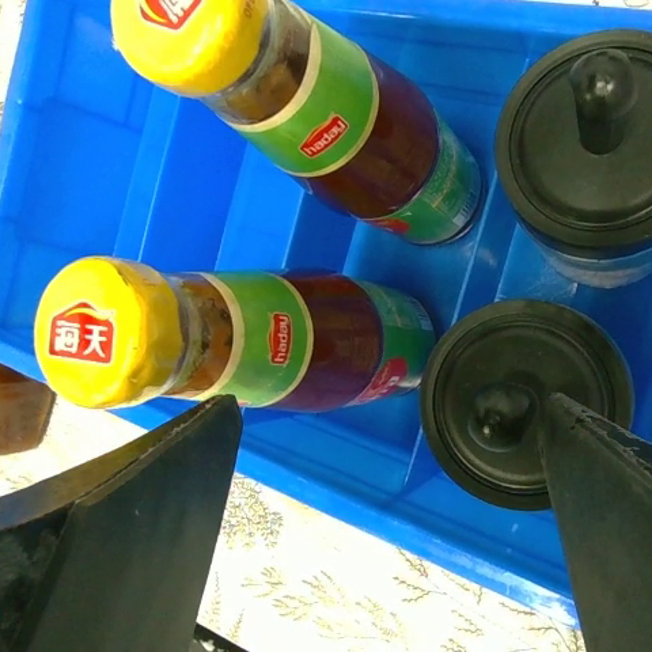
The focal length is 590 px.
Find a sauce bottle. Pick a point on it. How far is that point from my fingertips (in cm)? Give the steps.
Where the fingertips would meet: at (386, 405), depth ≈ 14.9 cm
Sauce bottle: at (334, 114), depth ≈ 15.6 cm
Forward = object depth - fingertip depth = 15.6 - 14.9 = 0.7 cm
Right of the fingertips ≈ -1.4 cm
Down from the fingertips ≈ -7.6 cm
Distance = √(forward² + right² + down²) = √(0.7² + (-1.4)² + (-7.6)²) = 7.8 cm
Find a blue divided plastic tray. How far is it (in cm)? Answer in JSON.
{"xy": [127, 179], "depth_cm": 36.6}
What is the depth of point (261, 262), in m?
0.333
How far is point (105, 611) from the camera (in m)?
0.081
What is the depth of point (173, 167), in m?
0.295
